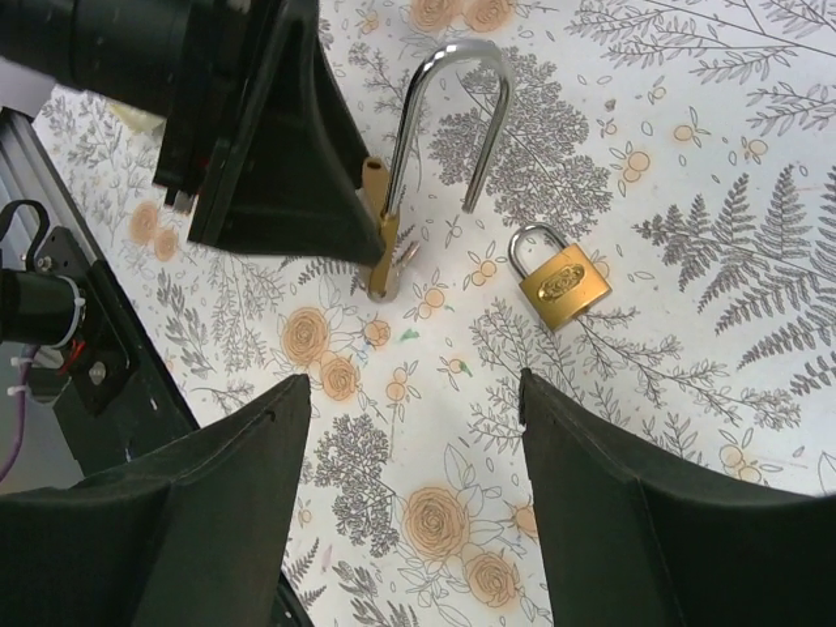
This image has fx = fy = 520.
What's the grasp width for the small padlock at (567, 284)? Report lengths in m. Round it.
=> It measures about 0.04 m.
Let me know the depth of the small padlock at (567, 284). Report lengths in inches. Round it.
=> It's about 10 in away.
